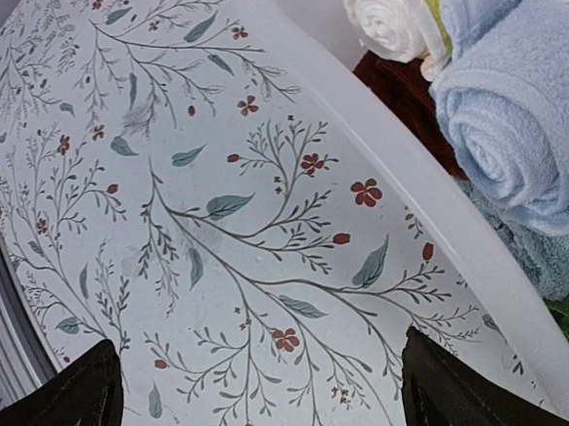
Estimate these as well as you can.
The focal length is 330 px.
Camera frame vertical offset sign from the tool axis for the towel at pixel (501, 94) ... Up
the towel at pixel (501, 94) forward distance from tips along the tool axis ... 0.4 inches
